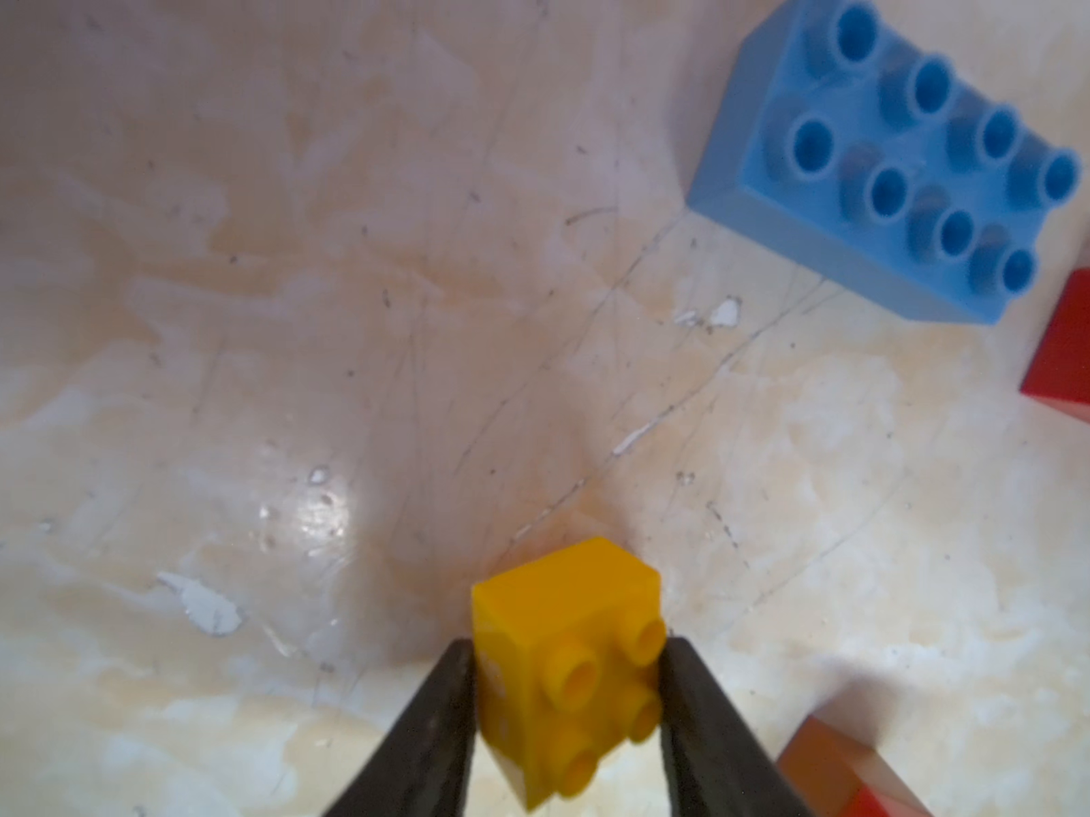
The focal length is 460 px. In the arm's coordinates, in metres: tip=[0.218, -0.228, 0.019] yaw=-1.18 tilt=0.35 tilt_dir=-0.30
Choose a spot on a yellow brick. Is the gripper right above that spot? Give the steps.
Yellow brick: pixel (570, 634)
Going straight down, the gripper lands at: (567, 664)
Offset right in the image: about -0.002 m
Offset up in the image: about 0.015 m
Image right, in the arm's axes = (cos(yaw), sin(yaw)) = (cos(-1.18), sin(-1.18)) = (0.381, -0.925)
Image up, in the arm's axes = (-sin(yaw), cos(yaw)) = (0.925, 0.381)
Move = offset right * image right + offset up * image up = -0.002 * (0.381, -0.925) + 0.015 * (0.925, 0.381) = (0.013, 0.008) m
Goal = tip + move = (0.218, -0.228) + (0.013, 0.008) = (0.231, -0.220) m
Length of the move = sqrt(0.013^2 + 0.008^2) = 0.015 m
Lined up (within 0.02 m)? 0.015 < 0.02, so yes
